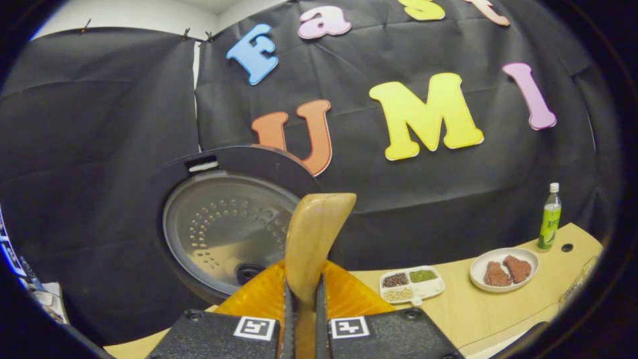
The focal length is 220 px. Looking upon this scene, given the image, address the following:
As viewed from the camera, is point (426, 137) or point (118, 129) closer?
point (426, 137)

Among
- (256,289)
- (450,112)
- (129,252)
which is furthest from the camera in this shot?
(129,252)

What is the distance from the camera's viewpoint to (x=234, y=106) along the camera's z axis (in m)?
0.795

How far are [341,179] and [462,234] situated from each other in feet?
1.588

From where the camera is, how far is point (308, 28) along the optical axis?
2.250ft

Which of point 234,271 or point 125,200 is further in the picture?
point 125,200

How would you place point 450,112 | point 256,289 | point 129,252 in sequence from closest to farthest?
1. point 256,289
2. point 450,112
3. point 129,252

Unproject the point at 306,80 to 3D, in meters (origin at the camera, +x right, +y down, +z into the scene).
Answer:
(-0.039, -0.427, 0.726)

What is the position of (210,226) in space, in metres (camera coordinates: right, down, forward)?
(-0.104, 0.053, 0.182)

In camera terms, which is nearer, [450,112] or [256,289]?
[256,289]

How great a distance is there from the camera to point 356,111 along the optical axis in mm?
694

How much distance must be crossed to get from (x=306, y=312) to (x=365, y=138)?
66.1 cm

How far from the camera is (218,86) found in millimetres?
814

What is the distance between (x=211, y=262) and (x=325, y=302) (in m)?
0.165

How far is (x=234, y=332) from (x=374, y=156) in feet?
2.241

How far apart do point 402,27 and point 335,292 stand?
0.972 m

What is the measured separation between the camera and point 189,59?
0.801m

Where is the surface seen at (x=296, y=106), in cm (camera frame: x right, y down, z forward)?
(-8.0, -30.4, 73.8)

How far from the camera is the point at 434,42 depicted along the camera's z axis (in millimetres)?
567

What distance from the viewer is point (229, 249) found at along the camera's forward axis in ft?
0.632

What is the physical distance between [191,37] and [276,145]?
0.990 meters

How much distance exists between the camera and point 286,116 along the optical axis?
0.742 meters

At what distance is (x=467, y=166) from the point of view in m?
0.580
